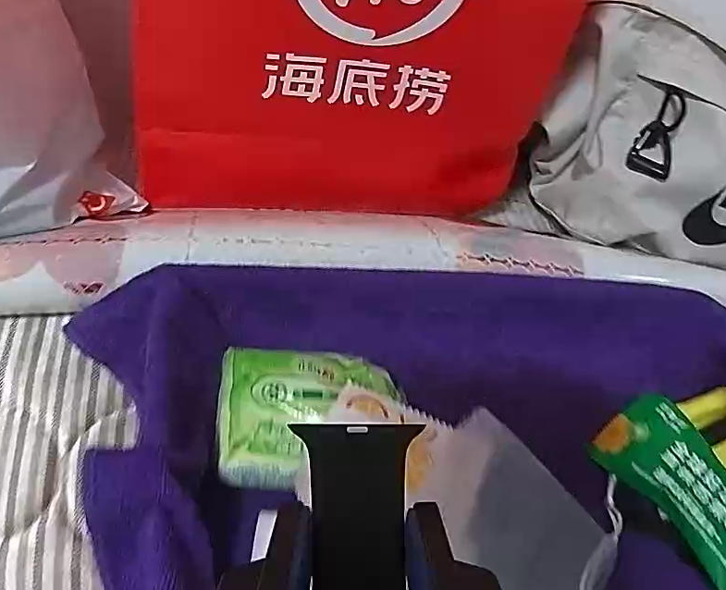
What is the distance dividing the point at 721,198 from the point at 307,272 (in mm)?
299

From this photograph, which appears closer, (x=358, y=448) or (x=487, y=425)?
(x=358, y=448)

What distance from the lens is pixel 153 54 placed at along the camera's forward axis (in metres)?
0.249

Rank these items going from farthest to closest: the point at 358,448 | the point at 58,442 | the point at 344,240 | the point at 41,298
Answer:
the point at 344,240
the point at 41,298
the point at 58,442
the point at 358,448

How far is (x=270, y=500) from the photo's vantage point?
20.9cm

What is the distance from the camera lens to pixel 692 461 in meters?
0.235

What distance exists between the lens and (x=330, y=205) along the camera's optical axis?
33.4cm

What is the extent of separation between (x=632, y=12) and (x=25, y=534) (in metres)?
0.427

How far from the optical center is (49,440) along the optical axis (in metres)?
0.211

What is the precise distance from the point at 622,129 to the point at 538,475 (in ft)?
0.791

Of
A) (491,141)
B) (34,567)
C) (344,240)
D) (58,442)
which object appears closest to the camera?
(34,567)

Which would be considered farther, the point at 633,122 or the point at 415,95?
the point at 633,122

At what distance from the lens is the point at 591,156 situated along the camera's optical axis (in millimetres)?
349

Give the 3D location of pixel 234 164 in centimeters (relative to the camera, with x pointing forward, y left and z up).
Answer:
(30.4, 7.0, 7.4)

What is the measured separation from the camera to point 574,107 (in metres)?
0.342

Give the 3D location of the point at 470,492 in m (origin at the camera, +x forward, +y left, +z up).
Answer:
(0.197, -0.040, -0.072)

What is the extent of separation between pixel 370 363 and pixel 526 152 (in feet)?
0.760

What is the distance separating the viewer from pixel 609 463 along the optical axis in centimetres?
25.1

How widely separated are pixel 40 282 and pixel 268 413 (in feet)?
0.409

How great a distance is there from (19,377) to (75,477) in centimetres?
6.0

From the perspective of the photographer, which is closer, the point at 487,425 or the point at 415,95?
the point at 487,425

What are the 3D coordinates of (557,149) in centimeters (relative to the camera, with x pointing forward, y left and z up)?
(36.2, -13.0, 10.1)

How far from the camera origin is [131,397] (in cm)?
23.1
